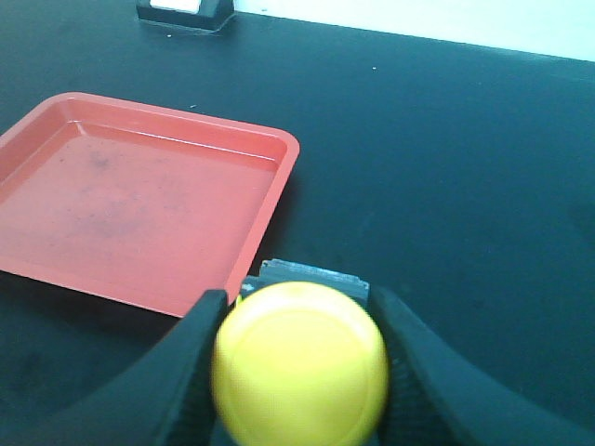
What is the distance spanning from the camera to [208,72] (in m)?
0.696

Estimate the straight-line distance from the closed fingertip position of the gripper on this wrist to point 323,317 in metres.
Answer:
0.022

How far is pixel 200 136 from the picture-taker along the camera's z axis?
560 millimetres

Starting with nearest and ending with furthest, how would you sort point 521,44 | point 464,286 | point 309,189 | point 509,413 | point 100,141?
point 509,413 < point 464,286 < point 309,189 < point 100,141 < point 521,44

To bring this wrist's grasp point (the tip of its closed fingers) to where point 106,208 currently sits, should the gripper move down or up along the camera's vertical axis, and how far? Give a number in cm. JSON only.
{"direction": "up", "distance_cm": 3.0}

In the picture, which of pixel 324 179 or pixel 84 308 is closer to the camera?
pixel 84 308

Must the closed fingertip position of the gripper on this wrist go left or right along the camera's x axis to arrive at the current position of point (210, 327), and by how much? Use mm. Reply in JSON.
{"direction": "left", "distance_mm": 17}

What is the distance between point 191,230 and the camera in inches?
18.42

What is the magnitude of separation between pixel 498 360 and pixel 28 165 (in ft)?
1.730

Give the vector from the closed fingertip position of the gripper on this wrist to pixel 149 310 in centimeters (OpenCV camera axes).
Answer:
(-13.0, 6.0, 28.4)

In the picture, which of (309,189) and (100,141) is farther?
(100,141)

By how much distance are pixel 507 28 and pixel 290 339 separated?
0.797 meters

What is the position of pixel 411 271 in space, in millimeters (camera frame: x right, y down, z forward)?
(110, 61, 442)

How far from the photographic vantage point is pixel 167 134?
1.869 feet

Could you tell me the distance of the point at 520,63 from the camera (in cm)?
72.7

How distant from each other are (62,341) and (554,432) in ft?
1.318

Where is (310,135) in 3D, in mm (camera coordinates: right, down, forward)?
(17, -94, 590)

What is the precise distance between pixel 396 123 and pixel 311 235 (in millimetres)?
231

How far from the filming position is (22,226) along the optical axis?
1.530ft

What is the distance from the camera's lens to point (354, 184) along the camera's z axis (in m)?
0.526

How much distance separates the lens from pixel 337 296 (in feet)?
0.340

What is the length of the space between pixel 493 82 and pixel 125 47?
0.574m

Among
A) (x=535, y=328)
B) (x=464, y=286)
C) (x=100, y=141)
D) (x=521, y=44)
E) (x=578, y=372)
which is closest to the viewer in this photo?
(x=578, y=372)

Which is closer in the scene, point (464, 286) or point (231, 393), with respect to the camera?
point (231, 393)

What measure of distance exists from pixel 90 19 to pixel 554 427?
91.6 cm

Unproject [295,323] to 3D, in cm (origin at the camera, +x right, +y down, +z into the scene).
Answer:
(0.0, 2.5, 10.0)

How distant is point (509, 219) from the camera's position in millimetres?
493
